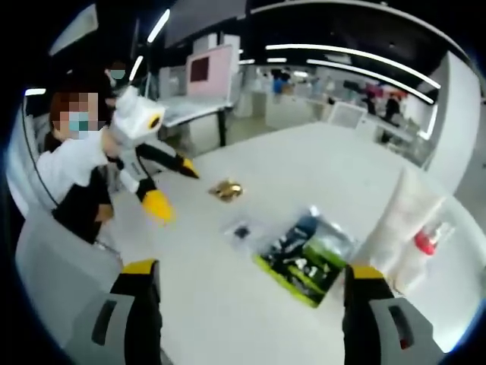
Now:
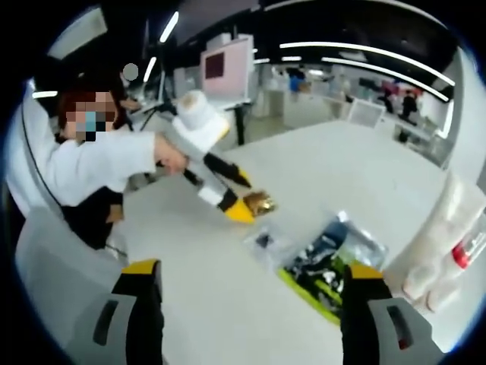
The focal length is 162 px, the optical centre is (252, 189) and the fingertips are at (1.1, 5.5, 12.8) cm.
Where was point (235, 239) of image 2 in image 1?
[215, 230]
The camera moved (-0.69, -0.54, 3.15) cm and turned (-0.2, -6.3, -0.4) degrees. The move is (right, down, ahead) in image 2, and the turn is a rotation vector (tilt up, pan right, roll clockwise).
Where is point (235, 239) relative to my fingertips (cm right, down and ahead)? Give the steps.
Same point in image 1: (215, 230)
Lens distortion: too large to triangulate
Depth by eye ≈ 23.7 cm
Right of the camera ≈ -2.6 cm
Down from the camera ≈ 7.5 cm
Offset = (right, down, depth) - fingertips = (-2.6, 7.5, 23.7) - (1.1, 5.5, 12.8) = (-3.7, 2.0, 10.9) cm
Between the fingers? no
